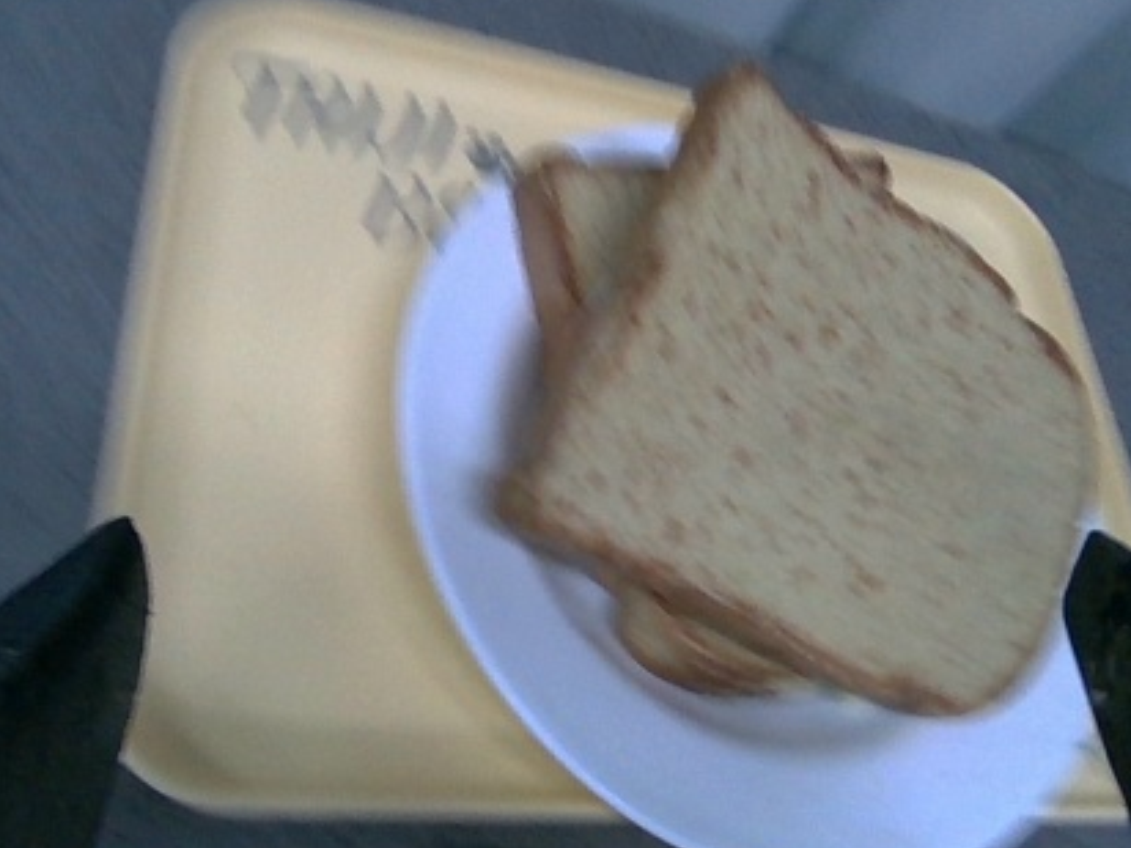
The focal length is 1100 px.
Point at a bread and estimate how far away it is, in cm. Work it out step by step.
Position in the image: (813, 434)
Edges: (732, 636), (942, 229)
Size in the image = sqrt((942 - 732)^2 + (636 - 229)^2) = 458 px
Actual size: about 10.9 cm
Depth = focal length * actual size / size in the image = 1100 * 10.9 / 458 = 26.2 cm
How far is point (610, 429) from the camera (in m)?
0.226
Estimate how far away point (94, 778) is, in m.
0.090
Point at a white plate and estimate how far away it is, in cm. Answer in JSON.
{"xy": [838, 794], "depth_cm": 25.1}
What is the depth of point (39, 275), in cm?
26.8
